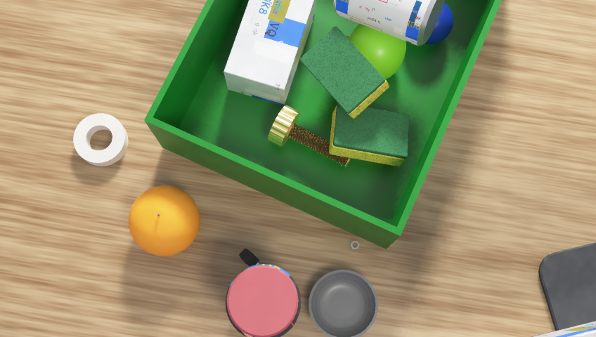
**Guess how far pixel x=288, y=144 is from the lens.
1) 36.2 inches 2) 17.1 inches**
1

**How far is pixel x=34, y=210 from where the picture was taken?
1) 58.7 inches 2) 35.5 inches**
2

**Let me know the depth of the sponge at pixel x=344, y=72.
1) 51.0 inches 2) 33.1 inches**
2

